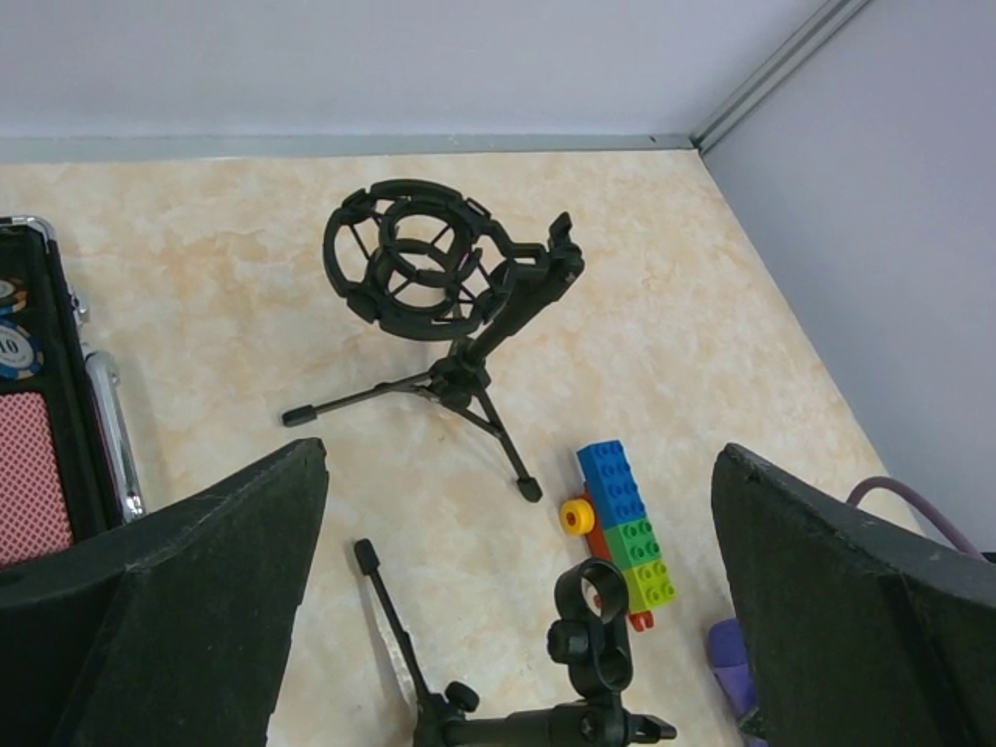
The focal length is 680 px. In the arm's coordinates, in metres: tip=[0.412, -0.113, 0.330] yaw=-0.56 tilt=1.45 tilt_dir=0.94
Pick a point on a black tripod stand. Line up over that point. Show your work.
Black tripod stand: pixel (571, 637)
Spot straight below the gripper: (252, 666)
Error right in the picture ≈ 0.097 m
Error up in the picture ≈ -0.008 m, after correcting for the viewing angle (in raw pixels, the point is above the landing spot)
Picture right, in the arm's axes = (cos(yaw), sin(yaw)) = (cos(-0.56), sin(-0.56)) = (0.847, -0.531)
Picture up, in the arm's axes = (-sin(yaw), cos(yaw)) = (0.531, 0.847)
Move = error right * picture right + error up * picture up = 0.097 * (0.847, -0.531) + (-0.008) * (0.531, 0.847) = (0.078, -0.058) m
Target = tip + move = (0.412, -0.113) + (0.078, -0.058) = (0.490, -0.171) m
Length of the move = sqrt(0.078^2 + (-0.058)^2) = 0.097 m
Lined up to begin with (within 0.02 m)? 0.097 >= 0.02, so no
